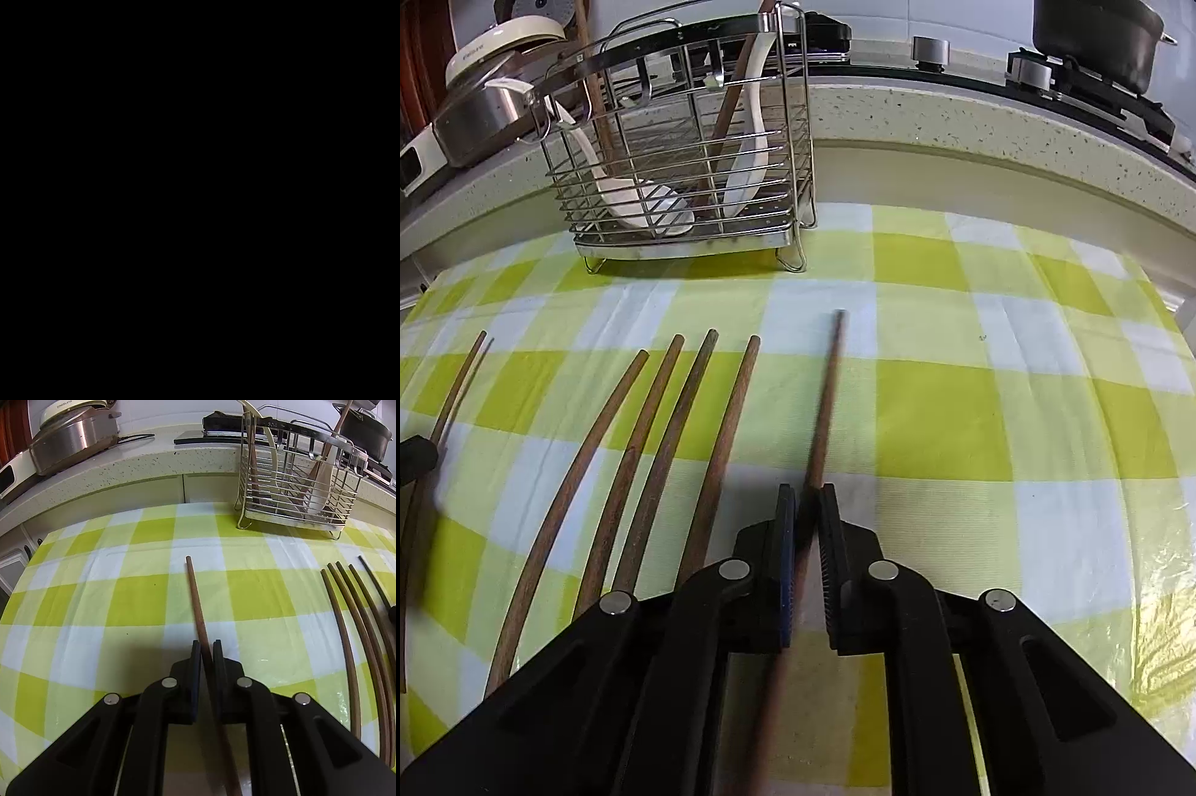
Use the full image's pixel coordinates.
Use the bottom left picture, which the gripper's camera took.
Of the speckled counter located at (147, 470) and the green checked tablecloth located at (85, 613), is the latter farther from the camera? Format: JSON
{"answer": false}
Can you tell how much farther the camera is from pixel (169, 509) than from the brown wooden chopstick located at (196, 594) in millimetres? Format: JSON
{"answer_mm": 103}
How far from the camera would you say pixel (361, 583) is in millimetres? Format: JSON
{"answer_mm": 166}
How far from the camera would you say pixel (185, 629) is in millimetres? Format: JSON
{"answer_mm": 149}
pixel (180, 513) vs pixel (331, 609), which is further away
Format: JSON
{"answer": "pixel (180, 513)"}
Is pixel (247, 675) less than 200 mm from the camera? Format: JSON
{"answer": true}
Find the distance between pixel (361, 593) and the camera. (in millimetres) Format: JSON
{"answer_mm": 159}
